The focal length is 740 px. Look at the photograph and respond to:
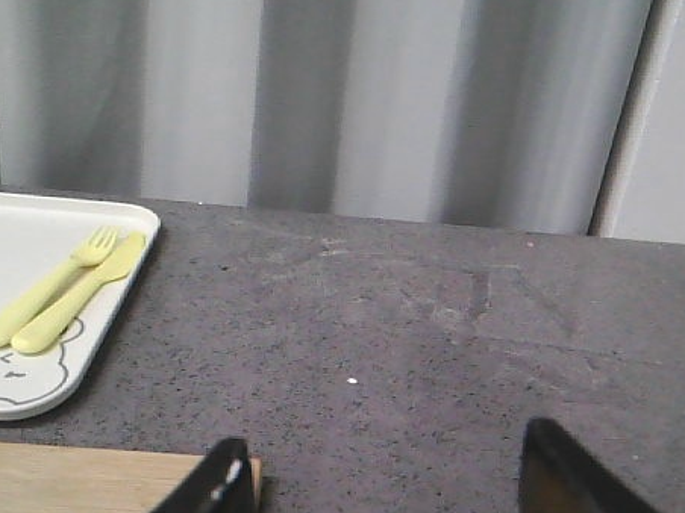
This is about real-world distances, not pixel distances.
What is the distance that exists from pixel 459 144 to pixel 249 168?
0.195 metres

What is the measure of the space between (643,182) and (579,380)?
0.834 ft

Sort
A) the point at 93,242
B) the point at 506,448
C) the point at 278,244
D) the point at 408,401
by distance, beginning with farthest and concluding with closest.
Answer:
the point at 278,244
the point at 93,242
the point at 408,401
the point at 506,448

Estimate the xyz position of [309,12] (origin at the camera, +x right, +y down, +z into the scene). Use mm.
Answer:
(-27, -204, 636)

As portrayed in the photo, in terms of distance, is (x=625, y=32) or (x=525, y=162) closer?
(x=625, y=32)

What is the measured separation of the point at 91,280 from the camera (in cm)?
53.8

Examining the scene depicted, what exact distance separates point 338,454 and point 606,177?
0.410 meters

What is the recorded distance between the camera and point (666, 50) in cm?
60.9

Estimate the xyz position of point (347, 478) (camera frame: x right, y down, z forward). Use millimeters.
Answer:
(3, 120, 398)

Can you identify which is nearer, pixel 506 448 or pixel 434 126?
pixel 506 448

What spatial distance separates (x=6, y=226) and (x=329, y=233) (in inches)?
10.11

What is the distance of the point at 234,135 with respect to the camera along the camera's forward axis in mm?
685

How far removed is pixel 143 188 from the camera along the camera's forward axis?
2.396ft

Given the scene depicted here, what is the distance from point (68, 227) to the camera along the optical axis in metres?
0.613

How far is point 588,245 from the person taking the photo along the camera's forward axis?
674 millimetres

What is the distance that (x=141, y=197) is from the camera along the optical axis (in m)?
0.734

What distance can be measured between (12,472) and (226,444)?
299mm

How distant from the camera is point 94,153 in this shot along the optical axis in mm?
712

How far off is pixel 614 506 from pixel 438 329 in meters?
0.450

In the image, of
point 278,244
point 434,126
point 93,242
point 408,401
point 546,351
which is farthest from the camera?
point 434,126

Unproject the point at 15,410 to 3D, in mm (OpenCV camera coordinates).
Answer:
(-175, 83, 411)

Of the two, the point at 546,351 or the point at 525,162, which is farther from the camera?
the point at 525,162

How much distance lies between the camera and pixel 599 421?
45.5 cm
